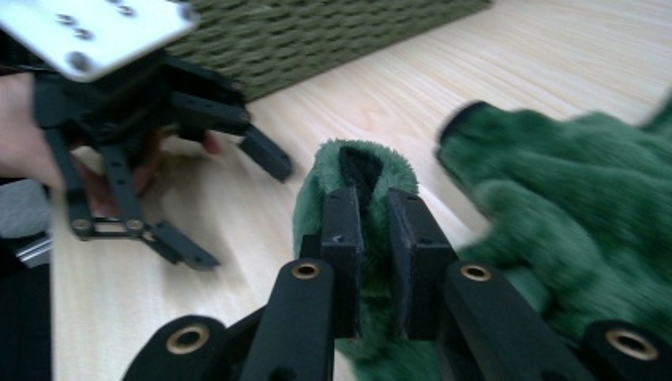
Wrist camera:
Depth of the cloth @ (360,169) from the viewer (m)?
That's 0.137 metres.
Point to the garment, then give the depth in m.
(572,208), 0.150 metres
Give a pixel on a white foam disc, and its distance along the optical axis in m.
This photo doesn't show any white foam disc.
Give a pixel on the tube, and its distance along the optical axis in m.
This image doesn't seem to have a tube in it.
